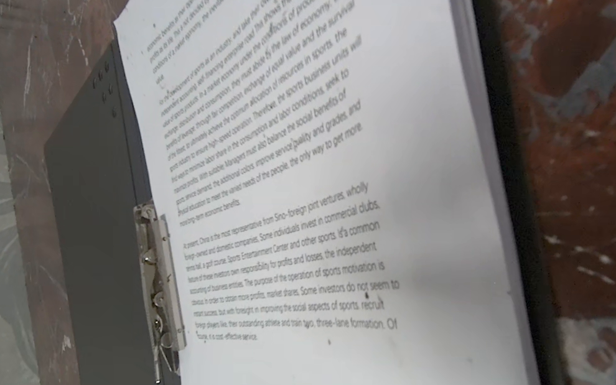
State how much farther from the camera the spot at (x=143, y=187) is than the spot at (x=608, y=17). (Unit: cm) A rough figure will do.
20 cm more distance.
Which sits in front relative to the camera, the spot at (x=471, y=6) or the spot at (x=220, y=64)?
The spot at (x=471, y=6), by the look of it.
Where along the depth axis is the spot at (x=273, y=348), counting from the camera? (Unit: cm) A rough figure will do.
Maybe 18 cm.
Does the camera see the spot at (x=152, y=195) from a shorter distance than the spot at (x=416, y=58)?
No
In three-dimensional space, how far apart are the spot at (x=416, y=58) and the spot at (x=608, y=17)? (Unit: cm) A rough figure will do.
Best guess: 5 cm.
